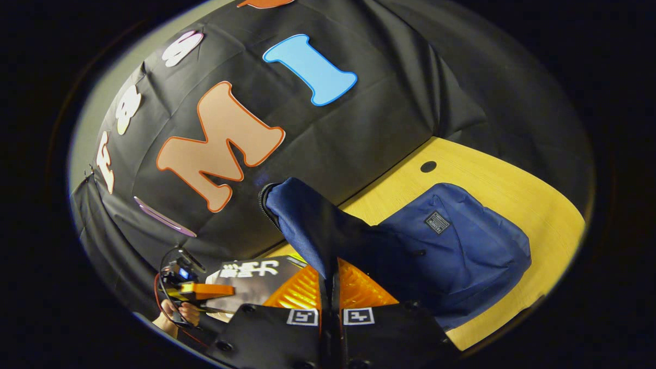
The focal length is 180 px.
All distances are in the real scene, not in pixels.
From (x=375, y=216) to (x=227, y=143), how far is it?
495 millimetres

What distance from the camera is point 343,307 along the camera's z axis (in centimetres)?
7.1

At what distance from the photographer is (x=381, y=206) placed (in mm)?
500

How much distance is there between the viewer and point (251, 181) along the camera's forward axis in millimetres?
494

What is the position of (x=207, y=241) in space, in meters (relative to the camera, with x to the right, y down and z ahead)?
(-0.487, 0.257, 0.546)

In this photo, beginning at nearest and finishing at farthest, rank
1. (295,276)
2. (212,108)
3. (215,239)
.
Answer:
(295,276) → (212,108) → (215,239)

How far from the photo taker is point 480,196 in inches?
11.52

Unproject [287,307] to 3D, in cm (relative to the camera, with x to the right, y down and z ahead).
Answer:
(-2.2, 7.3, 6.8)

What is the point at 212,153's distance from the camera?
1.409ft

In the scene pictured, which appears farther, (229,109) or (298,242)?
(229,109)

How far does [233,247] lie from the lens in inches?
23.00

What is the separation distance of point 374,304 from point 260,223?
1.843ft

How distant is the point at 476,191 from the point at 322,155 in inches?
17.45

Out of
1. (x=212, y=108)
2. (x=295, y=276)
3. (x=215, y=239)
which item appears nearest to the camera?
(x=295, y=276)

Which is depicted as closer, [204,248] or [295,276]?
[295,276]

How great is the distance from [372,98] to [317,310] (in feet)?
1.842

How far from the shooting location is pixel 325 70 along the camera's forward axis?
0.408 metres

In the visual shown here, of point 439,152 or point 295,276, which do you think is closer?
point 295,276

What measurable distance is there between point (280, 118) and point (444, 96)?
0.564 m

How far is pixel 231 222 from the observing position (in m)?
0.534

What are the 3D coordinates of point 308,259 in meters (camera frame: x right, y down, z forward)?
(-0.014, 0.061, 0.115)

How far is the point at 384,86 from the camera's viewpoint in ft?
1.472

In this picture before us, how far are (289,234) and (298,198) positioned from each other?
1.47 inches
